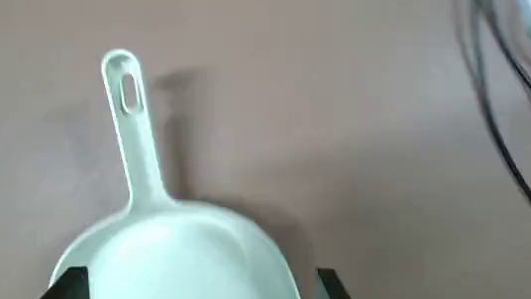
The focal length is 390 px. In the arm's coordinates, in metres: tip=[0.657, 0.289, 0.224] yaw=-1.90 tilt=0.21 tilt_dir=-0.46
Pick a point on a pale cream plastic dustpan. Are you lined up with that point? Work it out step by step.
Pale cream plastic dustpan: at (195, 296)
Where the gripper would land: (214, 218)
Gap right in the picture ≈ -0.019 m
Gap up in the picture ≈ -0.075 m
Picture right, in the arm's axes = (cos(yaw), sin(yaw)) = (cos(-1.90), sin(-1.90)) = (-0.323, -0.946)
Picture up, in the arm's axes = (-sin(yaw), cos(yaw)) = (0.946, -0.323)
Move = gap right × picture right + gap up × picture up = -0.019 × (-0.323, -0.946) + (-0.075) × (0.946, -0.323) = (-0.065, 0.042) m
Target = tip + move = (0.657, 0.289) + (-0.065, 0.042) = (0.592, 0.331) m
Length of the move = √((-0.065)² + 0.042²) = 0.077 m
Lined up (within 0.02 m)? 0.077 ≥ 0.02, so no
